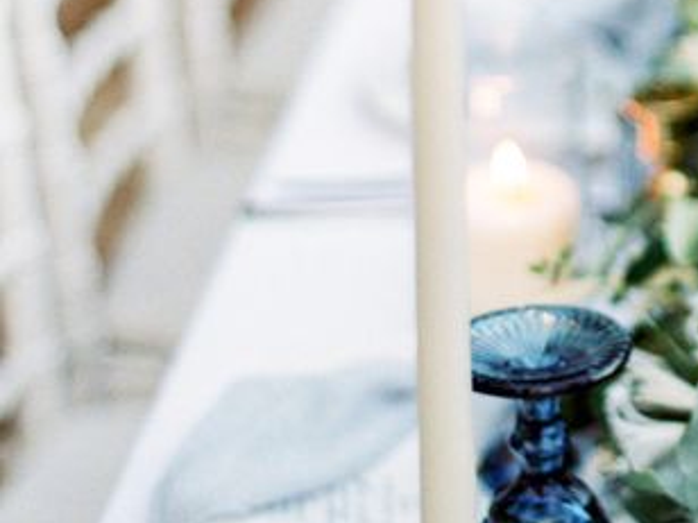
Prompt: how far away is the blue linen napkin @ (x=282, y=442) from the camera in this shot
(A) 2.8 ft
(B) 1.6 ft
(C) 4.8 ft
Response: C

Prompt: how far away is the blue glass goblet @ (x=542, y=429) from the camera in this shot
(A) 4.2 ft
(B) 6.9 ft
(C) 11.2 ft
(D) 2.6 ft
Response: A

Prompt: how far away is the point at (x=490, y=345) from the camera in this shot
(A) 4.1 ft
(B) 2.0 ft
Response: A

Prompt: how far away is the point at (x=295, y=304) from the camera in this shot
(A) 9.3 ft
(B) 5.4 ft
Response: B

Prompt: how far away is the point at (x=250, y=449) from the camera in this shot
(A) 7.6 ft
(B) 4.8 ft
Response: B

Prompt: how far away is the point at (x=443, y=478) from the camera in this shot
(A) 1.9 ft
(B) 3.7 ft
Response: B

